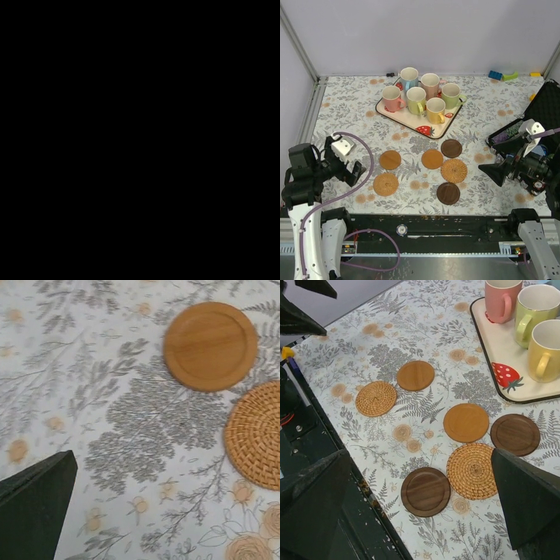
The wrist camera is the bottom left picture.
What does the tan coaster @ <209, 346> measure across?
Probably around 9.0 cm.
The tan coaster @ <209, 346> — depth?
I'd say 34.7 cm.
